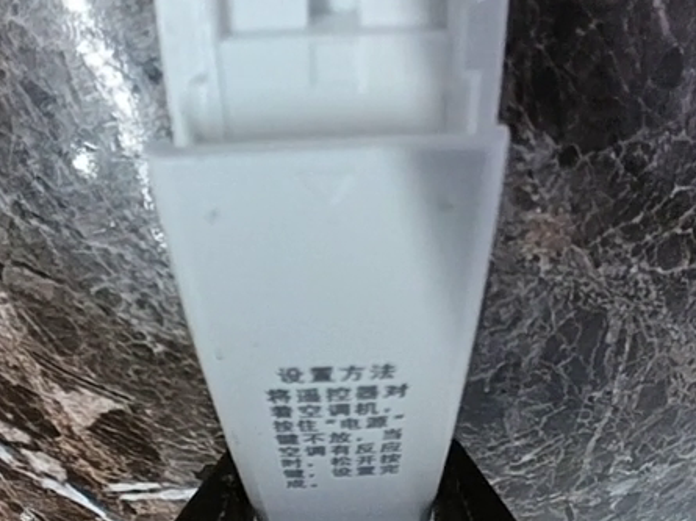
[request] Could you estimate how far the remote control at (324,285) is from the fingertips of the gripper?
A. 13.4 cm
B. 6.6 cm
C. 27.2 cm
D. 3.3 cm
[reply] B
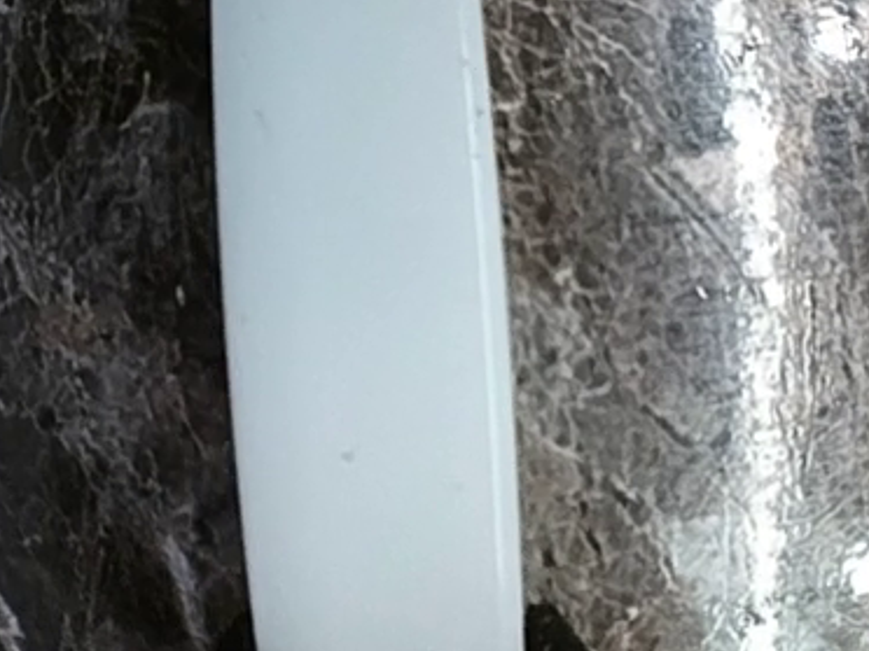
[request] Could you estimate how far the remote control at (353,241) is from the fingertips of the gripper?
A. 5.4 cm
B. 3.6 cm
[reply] A
